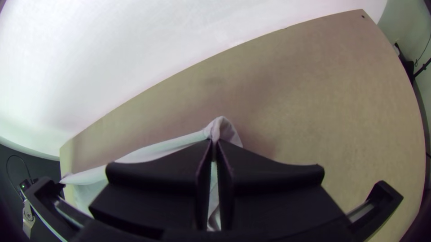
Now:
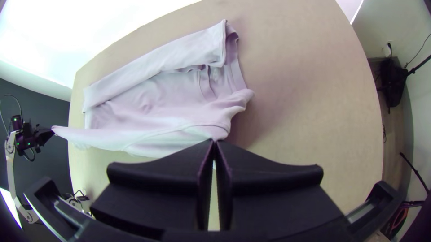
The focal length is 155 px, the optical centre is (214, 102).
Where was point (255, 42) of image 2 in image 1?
hidden
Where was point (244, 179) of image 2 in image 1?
on the gripper
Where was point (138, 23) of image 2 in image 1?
[96, 111]
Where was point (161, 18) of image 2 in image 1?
[120, 110]
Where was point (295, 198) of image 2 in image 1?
on the gripper
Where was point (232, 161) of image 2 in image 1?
on the gripper
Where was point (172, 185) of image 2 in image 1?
on the gripper
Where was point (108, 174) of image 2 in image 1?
on the gripper
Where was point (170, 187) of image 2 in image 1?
on the gripper
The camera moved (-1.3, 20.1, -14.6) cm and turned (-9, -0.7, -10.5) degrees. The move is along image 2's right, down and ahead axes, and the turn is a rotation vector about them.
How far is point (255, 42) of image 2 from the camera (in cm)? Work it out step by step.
Match in image 1: hidden, so can't triangulate
Depth by eye ≈ 28.8 cm
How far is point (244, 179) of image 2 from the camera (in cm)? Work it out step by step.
Match in image 1: it moves with the camera, so can't triangulate
Depth by eye ≈ 3.7 cm
